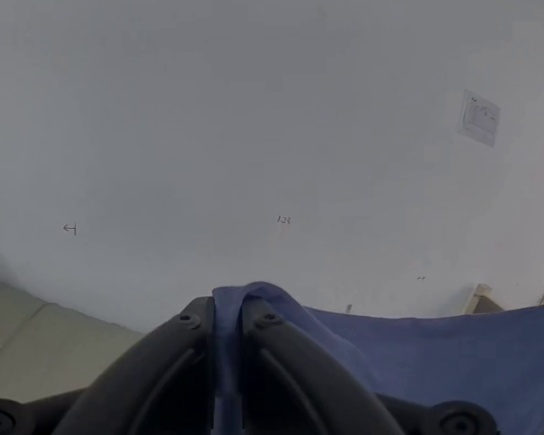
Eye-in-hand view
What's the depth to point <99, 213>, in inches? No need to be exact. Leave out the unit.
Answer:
34
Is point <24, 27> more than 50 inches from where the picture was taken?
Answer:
no
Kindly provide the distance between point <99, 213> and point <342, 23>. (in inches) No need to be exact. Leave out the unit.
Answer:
37
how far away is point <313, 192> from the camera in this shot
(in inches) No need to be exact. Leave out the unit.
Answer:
37
